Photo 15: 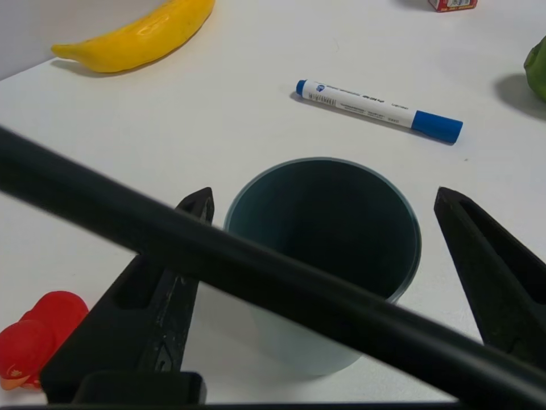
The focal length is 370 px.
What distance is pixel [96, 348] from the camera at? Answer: From where the picture was taken, pixel [96, 348] is about 6.8cm away.
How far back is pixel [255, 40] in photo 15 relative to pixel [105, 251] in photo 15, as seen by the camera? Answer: The depth of pixel [255, 40] in photo 15 exceeds that of pixel [105, 251] in photo 15 by 13.7cm.
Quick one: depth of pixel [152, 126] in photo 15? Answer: In camera coordinates, pixel [152, 126] in photo 15 has a depth of 32.7cm.
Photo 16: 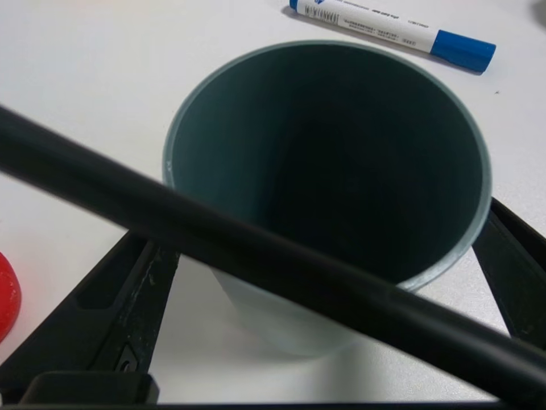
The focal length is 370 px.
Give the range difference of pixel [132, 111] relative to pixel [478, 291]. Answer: The difference in camera distance, pixel [132, 111] minus pixel [478, 291], is 6.3cm.
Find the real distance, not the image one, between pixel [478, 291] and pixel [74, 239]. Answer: From pixel [478, 291] to pixel [74, 239] it is 19.8cm.
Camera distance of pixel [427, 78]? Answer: From the viewpoint of this photo, pixel [427, 78] is 8.7cm away.
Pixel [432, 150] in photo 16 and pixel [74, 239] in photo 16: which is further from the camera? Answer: Of pixel [432, 150] in photo 16 and pixel [74, 239] in photo 16, the camera is farther from pixel [74, 239] in photo 16.
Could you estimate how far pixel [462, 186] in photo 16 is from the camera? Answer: The distance between the lens and pixel [462, 186] in photo 16 is 8.5cm.
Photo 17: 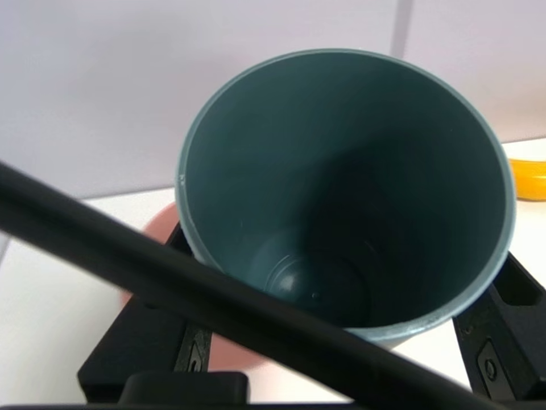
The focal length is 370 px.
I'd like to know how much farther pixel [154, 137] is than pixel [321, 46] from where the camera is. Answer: From the camera, pixel [154, 137] is more distant than pixel [321, 46] by 6.2cm.
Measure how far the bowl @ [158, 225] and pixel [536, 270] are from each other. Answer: The Euclidean distance from the bowl @ [158, 225] to pixel [536, 270] measures 33.2cm.
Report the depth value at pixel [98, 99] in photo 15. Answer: The range from the camera to pixel [98, 99] in photo 15 is 35.4cm.
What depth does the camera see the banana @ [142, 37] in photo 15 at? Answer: Along the camera's viewing axis, the banana @ [142, 37] in photo 15 is 35.9cm out.
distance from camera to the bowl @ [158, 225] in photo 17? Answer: The bowl @ [158, 225] in photo 17 lies at roughly 32.2cm from the camera.
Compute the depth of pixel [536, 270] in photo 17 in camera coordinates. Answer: The distance from the camera to pixel [536, 270] in photo 17 is 30.7cm.
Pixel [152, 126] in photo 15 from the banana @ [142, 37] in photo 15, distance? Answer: From pixel [152, 126] in photo 15 to the banana @ [142, 37] in photo 15 it is 10.0cm.
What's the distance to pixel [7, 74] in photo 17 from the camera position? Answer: The camera sees pixel [7, 74] in photo 17 at a depth of 30.4cm.
